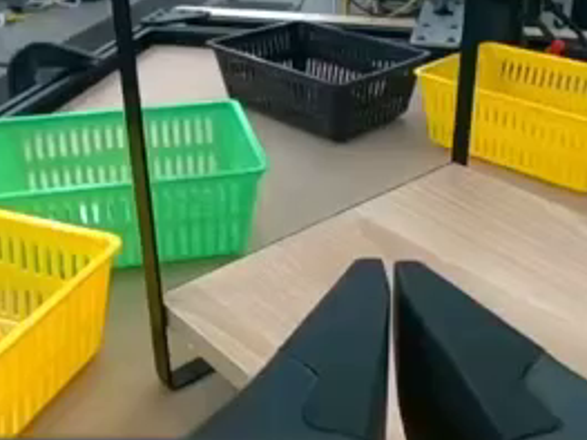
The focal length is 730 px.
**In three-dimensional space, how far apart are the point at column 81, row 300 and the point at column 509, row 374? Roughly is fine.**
33 cm

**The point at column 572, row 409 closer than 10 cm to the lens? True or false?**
True

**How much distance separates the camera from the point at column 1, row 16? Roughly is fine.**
314 cm

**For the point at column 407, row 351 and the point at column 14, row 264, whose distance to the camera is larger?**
The point at column 14, row 264

